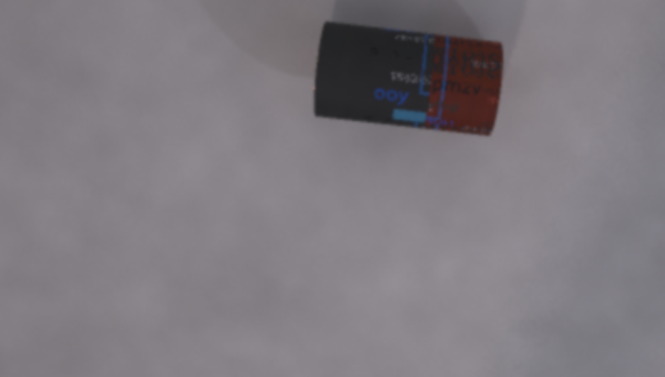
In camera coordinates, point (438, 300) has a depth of 32 centimeters.
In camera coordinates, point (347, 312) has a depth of 33 centimeters.
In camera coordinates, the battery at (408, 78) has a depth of 25 centimeters.
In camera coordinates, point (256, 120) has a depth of 30 centimeters.
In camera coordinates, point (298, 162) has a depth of 30 centimeters.
